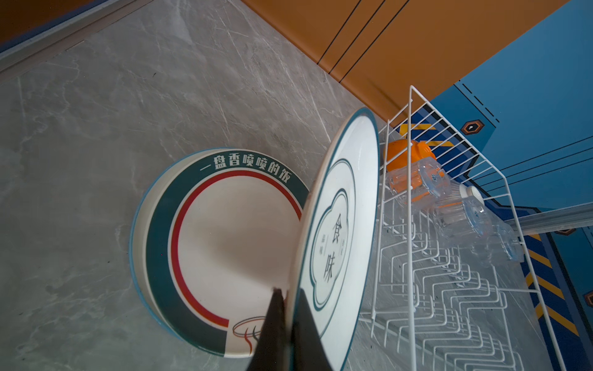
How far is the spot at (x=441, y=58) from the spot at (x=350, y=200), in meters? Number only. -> 0.479
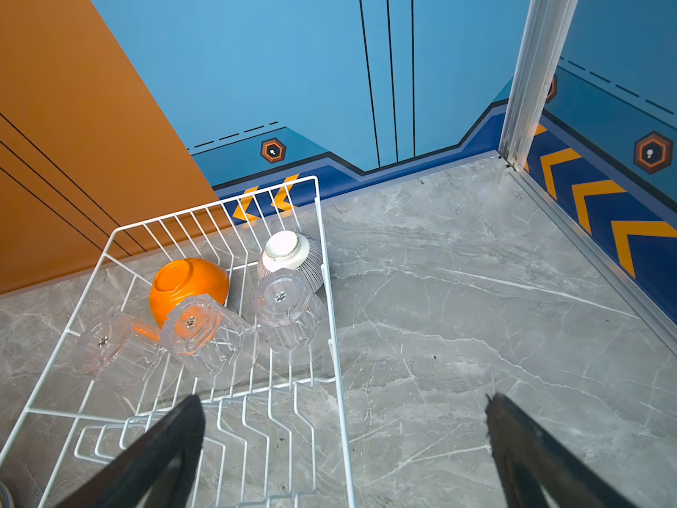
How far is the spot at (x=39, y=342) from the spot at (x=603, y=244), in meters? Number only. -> 0.947
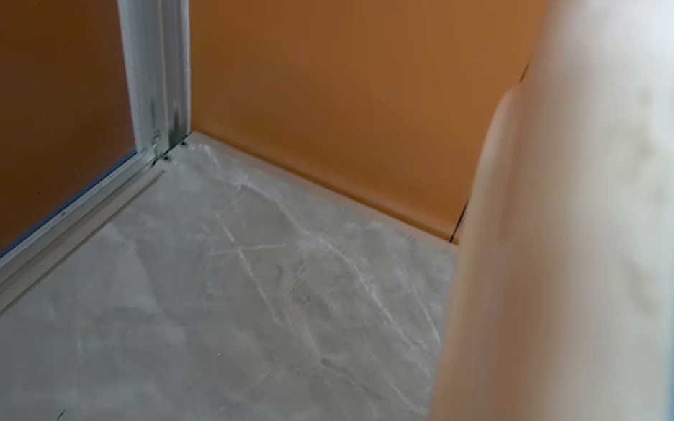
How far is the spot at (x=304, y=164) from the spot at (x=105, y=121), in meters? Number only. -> 0.186
